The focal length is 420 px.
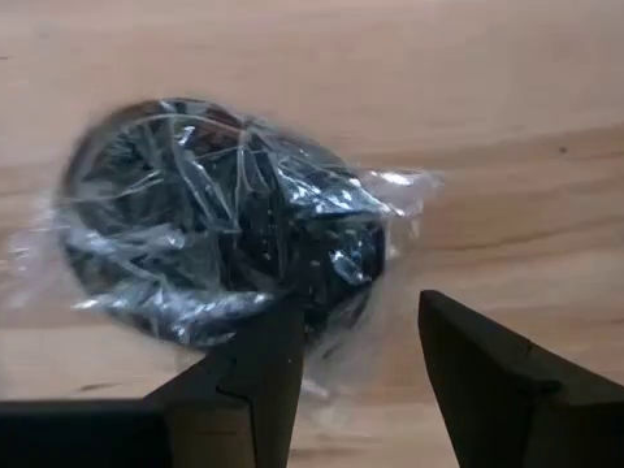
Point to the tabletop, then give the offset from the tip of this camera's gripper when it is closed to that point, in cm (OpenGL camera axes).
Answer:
(528, 118), offset (4.5, 5.0, -0.5)

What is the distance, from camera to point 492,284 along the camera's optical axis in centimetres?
12.6

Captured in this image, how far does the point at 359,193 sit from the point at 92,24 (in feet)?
0.290

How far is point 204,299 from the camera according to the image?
133mm

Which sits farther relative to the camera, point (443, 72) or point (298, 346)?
point (443, 72)

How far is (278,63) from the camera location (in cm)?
11.7

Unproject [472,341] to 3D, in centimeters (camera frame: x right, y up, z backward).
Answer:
(2.9, -1.9, -7.5)

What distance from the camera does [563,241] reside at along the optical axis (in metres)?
0.121

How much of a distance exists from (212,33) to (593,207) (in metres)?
0.119

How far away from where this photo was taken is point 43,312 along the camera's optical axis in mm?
142

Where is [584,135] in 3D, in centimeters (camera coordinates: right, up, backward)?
(7.6, 2.7, -11.4)

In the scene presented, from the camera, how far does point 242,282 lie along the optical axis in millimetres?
131

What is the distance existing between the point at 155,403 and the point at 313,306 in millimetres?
95

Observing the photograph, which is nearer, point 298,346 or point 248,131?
point 298,346

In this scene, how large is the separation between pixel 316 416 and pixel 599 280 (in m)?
0.100

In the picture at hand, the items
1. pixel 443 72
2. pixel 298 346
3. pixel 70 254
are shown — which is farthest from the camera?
pixel 70 254

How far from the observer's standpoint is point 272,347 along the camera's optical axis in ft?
0.240

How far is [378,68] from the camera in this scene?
0.115m
